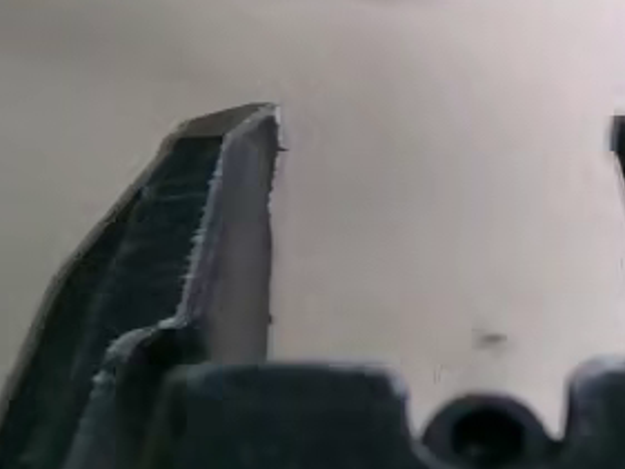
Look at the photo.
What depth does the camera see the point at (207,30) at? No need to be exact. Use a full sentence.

In camera coordinates, the point at (207,30) has a depth of 13 centimetres.

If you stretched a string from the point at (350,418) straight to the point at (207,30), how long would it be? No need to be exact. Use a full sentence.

A string stretched from the point at (350,418) to the point at (207,30) would measure 8 centimetres.

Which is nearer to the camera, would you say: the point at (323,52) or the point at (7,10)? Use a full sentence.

Comparing the point at (323,52) with the point at (7,10), the nearer to the camera is the point at (7,10).

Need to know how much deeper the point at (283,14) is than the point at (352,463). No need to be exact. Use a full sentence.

Depth-wise, the point at (283,14) exceeds the point at (352,463) by 8 centimetres.

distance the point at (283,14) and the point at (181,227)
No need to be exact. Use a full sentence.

Between the point at (283,14) and the point at (181,227), the distance is 7 centimetres.

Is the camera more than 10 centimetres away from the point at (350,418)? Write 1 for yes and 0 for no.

0

